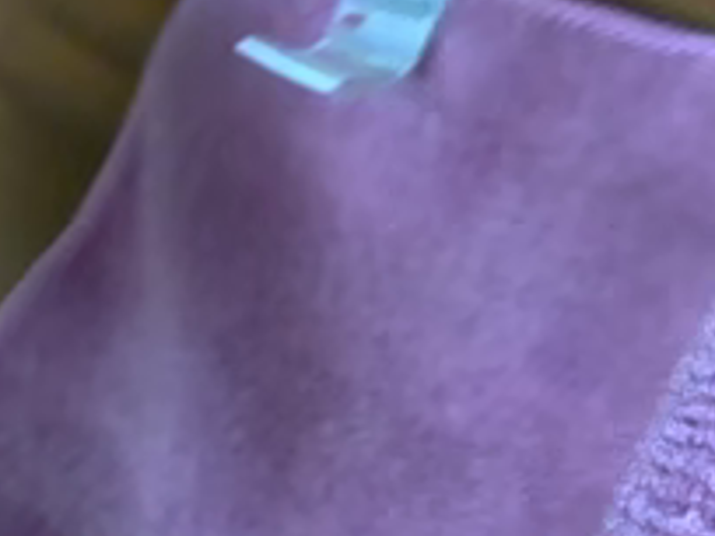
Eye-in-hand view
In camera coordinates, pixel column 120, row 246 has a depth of 21.6 cm.
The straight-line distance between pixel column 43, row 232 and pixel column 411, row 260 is 8.5 cm.
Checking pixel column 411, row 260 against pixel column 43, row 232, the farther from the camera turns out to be pixel column 43, row 232.
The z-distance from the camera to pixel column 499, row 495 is 17.7 cm.
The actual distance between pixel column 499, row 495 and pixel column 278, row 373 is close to 4.4 cm.
